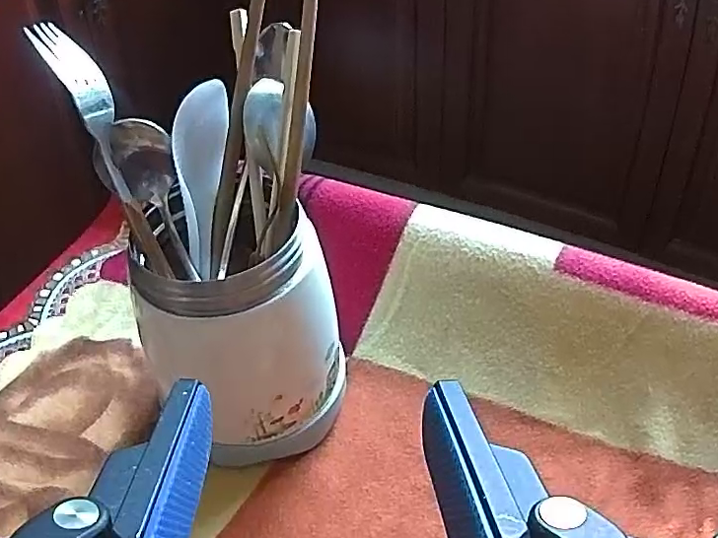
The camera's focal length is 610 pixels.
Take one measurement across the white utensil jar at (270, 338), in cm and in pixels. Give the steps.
Real size ~ 9.3 cm
Edges: (155, 376), (336, 318)
Apparent size = sqrt((336 - 155)**2 + (376 - 318)**2) = 190 px
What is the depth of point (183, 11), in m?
1.024
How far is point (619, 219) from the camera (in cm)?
100.7
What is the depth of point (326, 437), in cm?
32.6
